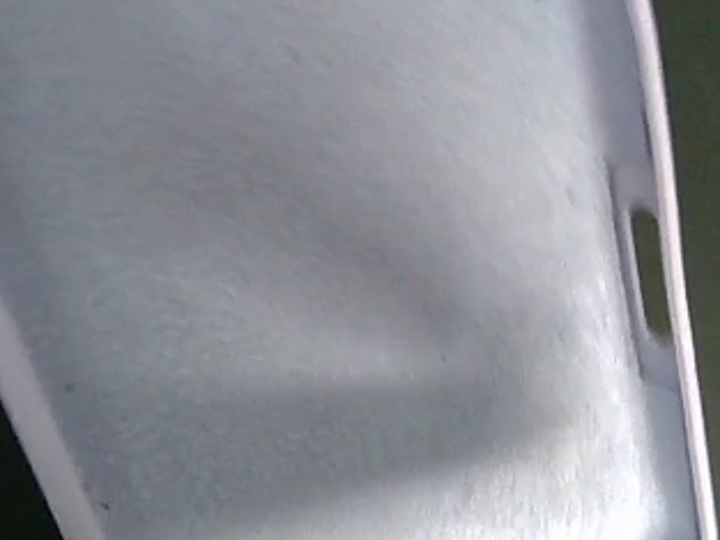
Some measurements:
**Less than 60 millimeters between the lens and pixel (24, 251)?**
no

**Is the gap between the camera and pixel (546, 8) smaller than 60 millimeters?**
no

**Determine whether pixel (569, 210) is positioned at a distance of less than 72 millimeters from the camera.**
no

**How long would a straight line from pixel (546, 8) to pixel (24, 251) be?**
65 millimeters

**Is pixel (217, 31) farther from the camera than pixel (654, 506)?**
no

**How far do you reckon pixel (569, 210) is from pixel (419, 10)?**
32 millimeters

**What's the depth of pixel (419, 10) in this frame?**
100 millimeters

**For the log: distance between pixel (40, 311) and pixel (654, 506)?**
93 millimeters

